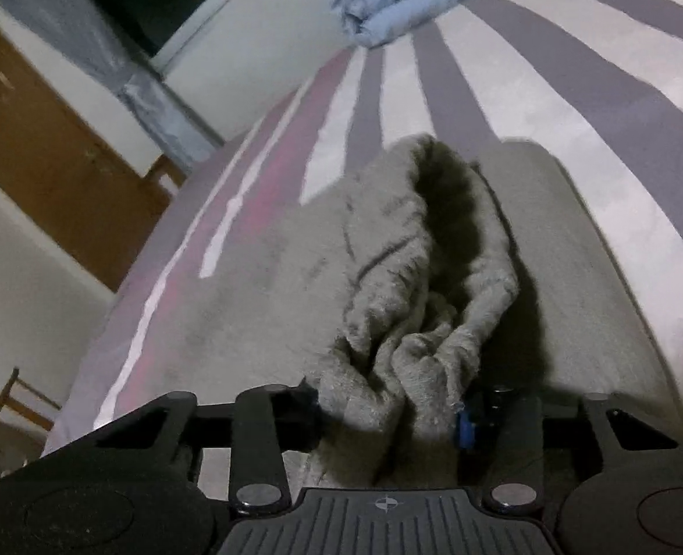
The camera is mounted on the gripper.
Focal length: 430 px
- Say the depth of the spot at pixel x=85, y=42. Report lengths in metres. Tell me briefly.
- 1.39 metres, roughly.
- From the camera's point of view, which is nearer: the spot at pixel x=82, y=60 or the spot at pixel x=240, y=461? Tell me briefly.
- the spot at pixel x=240, y=461
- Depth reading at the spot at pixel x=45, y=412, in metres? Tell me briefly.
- 1.72 metres, roughly.
